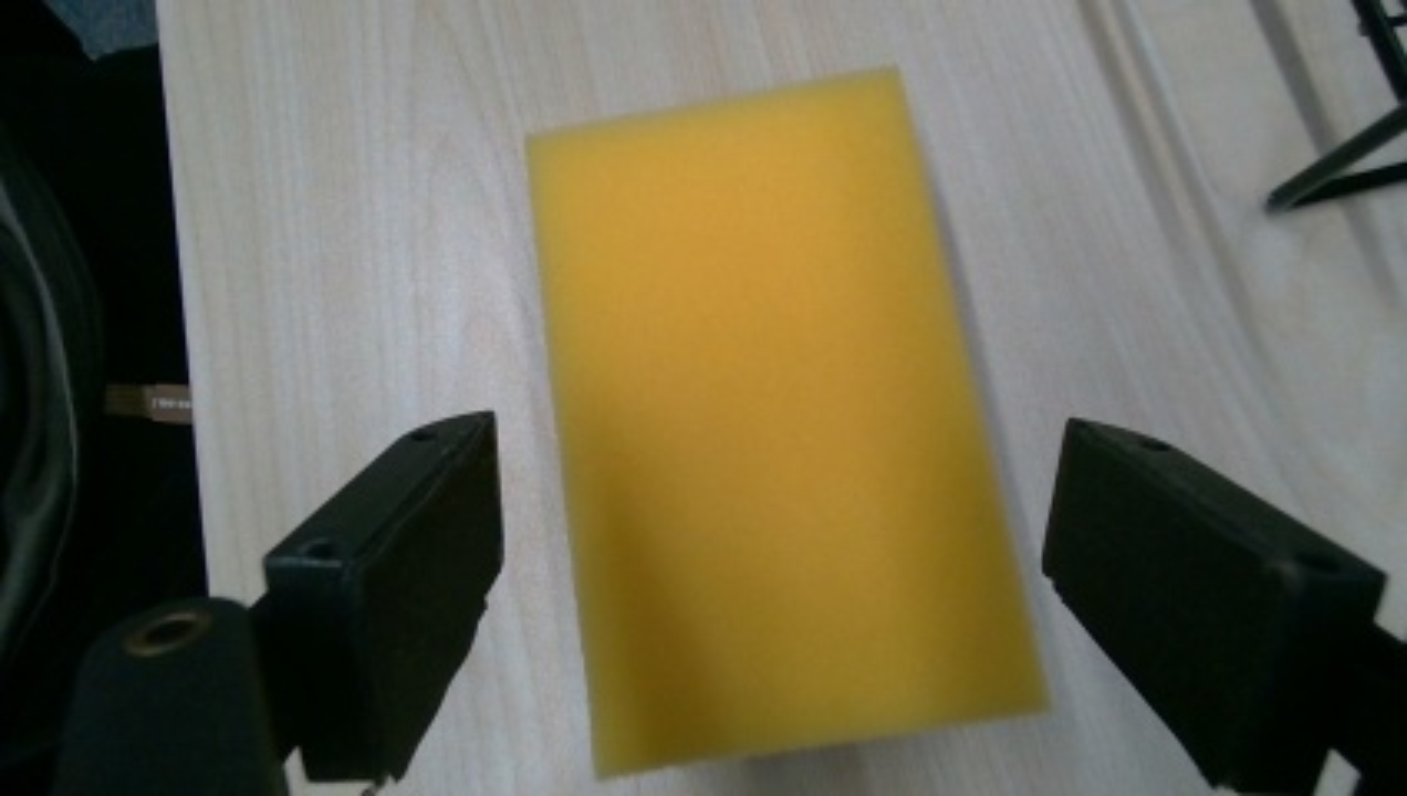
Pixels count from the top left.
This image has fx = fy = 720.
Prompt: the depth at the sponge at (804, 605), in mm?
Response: 109 mm.

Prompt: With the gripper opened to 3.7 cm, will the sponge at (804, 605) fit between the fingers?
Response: No.

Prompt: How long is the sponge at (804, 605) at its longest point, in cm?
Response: 10.4 cm.

